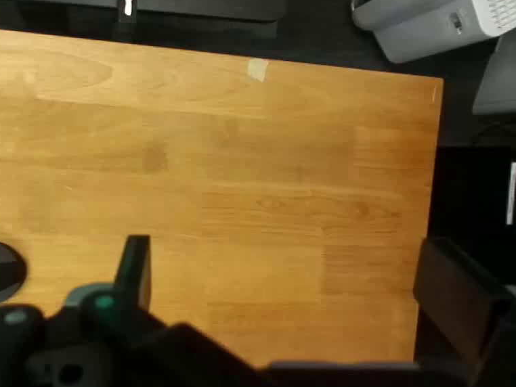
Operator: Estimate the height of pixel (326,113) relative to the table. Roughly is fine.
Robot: 0 centimetres
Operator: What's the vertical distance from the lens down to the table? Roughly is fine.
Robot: 58 centimetres
